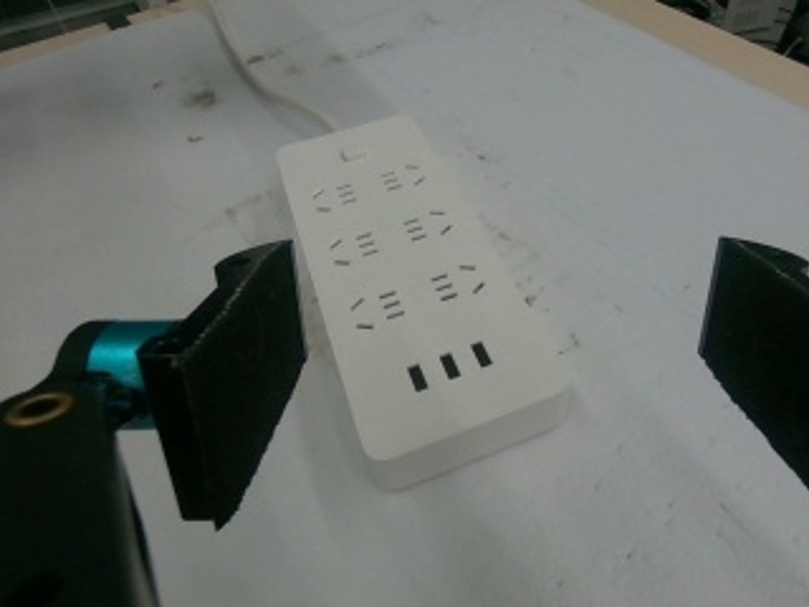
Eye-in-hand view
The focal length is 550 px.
How much jaw opening does the power strip near (453, 375) require? (Unit: inches)
Answer:
Roughly 3.3in.
Range to the power strip near (453, 375)? (Unit: inches)
Answer:
Roughly 8.7in.
